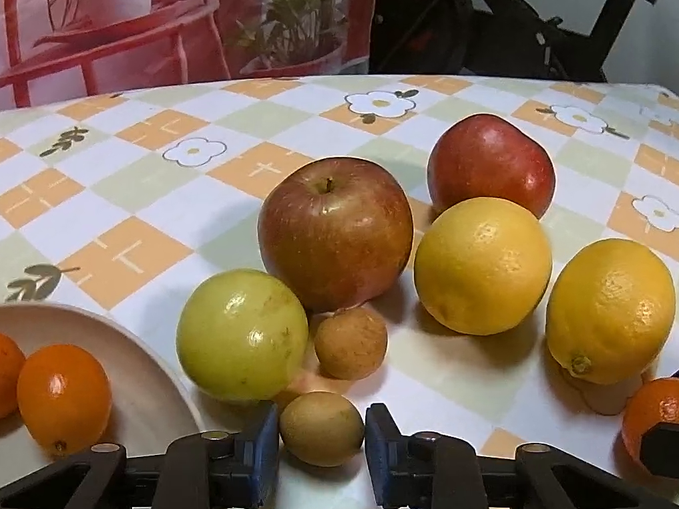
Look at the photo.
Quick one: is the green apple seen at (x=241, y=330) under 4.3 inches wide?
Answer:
yes
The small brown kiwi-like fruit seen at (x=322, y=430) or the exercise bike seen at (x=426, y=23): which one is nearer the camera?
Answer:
the small brown kiwi-like fruit
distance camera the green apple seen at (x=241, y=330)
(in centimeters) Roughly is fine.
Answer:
16 centimeters
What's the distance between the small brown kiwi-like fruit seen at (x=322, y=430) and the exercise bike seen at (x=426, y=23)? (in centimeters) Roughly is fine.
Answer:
133 centimeters
